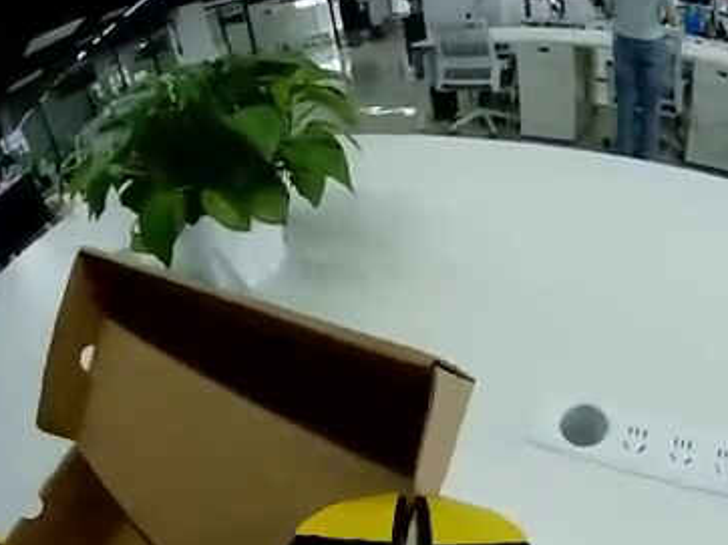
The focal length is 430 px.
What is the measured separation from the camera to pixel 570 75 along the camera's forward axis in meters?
2.371

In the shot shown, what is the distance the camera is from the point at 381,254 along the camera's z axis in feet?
1.828

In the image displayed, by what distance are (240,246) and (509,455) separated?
1.305 feet

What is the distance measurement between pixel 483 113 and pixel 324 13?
135.36 inches

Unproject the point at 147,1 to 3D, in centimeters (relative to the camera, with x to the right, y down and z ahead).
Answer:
(-325.1, -395.2, 467.3)

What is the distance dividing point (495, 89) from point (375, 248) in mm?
2628

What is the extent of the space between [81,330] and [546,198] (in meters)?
0.605

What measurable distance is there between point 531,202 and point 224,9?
20.256ft

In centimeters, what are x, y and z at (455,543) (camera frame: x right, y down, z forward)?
(1.9, 5.9, 7.8)

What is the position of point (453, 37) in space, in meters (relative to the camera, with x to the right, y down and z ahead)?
(0.598, -1.719, 2.696)

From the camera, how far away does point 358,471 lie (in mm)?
146

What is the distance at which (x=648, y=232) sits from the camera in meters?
0.473

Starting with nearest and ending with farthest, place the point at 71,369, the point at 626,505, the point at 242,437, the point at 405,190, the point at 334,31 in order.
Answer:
the point at 242,437
the point at 626,505
the point at 71,369
the point at 405,190
the point at 334,31

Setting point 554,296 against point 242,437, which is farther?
point 554,296

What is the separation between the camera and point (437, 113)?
3.388 metres

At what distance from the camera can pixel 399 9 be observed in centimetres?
478.8

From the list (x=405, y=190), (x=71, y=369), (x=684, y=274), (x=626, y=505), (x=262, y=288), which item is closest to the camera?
(x=626, y=505)

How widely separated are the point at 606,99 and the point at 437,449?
339.7 cm

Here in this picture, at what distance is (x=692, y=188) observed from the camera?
54.1 centimetres

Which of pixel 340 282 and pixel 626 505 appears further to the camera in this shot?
pixel 340 282

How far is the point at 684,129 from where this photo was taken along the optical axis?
211.9cm

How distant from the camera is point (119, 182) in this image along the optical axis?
1.441ft

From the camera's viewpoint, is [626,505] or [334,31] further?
[334,31]
